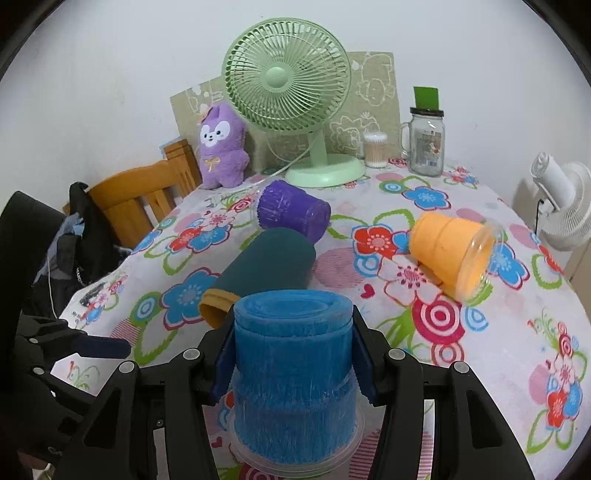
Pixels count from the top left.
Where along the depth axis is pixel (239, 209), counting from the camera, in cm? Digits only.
40
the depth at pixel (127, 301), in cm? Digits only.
25
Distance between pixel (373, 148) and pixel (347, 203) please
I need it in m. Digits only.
0.20
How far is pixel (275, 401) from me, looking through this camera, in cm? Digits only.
8
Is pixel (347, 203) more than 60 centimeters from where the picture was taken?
no
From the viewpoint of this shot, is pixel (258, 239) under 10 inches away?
yes
